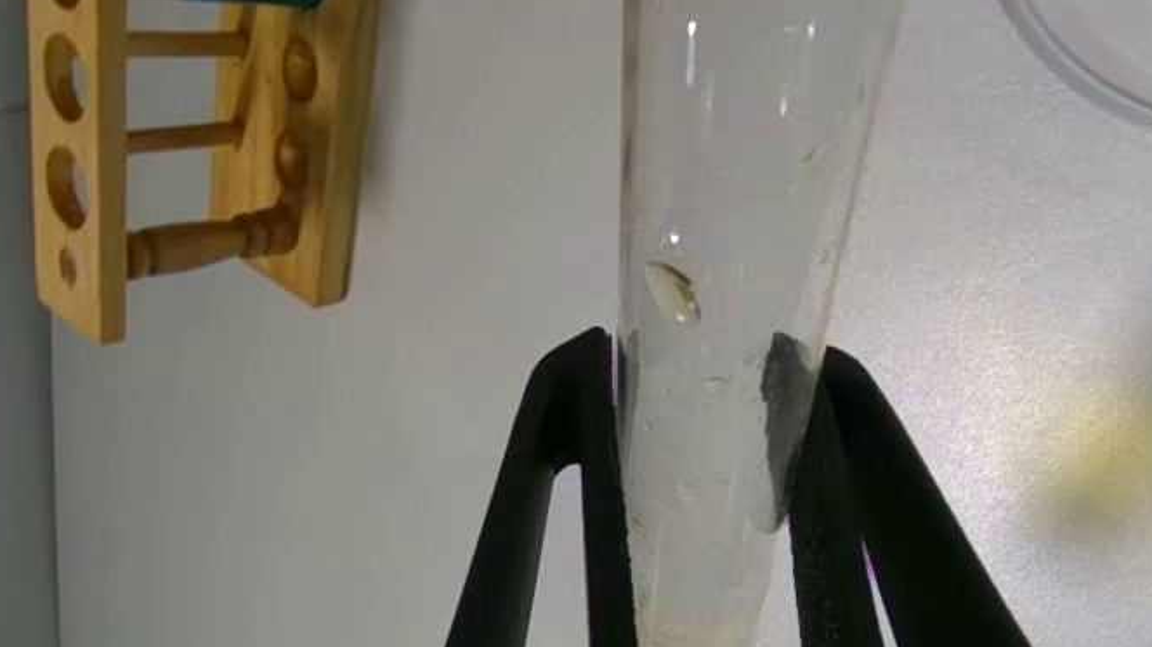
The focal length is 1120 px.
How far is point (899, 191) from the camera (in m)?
0.240
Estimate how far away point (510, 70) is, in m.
0.306
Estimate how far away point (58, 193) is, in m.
0.312
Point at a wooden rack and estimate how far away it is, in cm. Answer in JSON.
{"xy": [266, 167], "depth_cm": 36.9}
